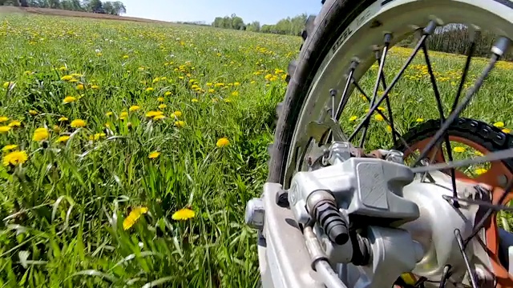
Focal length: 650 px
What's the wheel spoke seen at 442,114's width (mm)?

3

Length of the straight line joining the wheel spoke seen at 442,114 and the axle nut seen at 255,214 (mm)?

219

